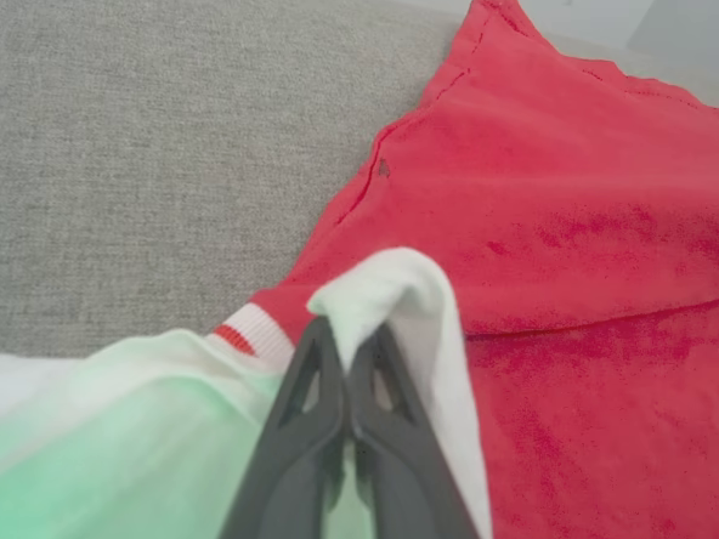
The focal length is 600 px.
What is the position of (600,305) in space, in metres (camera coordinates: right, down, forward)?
(0.071, 0.010, 0.174)

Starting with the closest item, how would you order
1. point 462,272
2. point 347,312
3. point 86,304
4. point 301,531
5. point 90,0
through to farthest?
point 301,531
point 347,312
point 86,304
point 462,272
point 90,0

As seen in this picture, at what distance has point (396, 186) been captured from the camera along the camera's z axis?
0.180 meters

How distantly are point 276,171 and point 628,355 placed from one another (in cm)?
11.9

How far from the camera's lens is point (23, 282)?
0.138 meters

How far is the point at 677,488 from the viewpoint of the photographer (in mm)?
148

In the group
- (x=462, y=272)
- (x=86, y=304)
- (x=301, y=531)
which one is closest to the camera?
(x=301, y=531)

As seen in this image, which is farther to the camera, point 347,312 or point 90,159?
point 90,159

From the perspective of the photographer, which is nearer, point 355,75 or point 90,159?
point 90,159

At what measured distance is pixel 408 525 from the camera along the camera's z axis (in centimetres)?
6.5

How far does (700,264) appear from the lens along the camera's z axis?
195 mm

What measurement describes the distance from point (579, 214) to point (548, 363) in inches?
1.98

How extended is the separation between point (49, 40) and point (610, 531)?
227 millimetres

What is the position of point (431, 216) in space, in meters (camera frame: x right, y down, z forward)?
(0.021, -0.015, 0.172)

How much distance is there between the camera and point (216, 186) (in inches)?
6.92

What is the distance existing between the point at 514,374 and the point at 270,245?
0.074 meters

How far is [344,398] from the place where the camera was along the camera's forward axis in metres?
0.081

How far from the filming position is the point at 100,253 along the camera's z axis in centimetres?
14.9

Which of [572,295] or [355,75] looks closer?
[572,295]

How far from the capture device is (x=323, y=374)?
3.34 inches

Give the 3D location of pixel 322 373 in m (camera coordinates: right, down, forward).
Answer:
(-0.005, 0.015, 0.086)

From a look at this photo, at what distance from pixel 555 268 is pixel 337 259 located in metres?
0.067

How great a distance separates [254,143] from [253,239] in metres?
0.043
